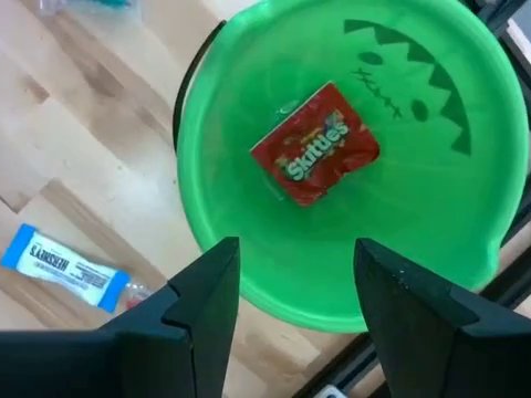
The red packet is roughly 8.1 centimetres across.
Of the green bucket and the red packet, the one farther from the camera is the red packet.
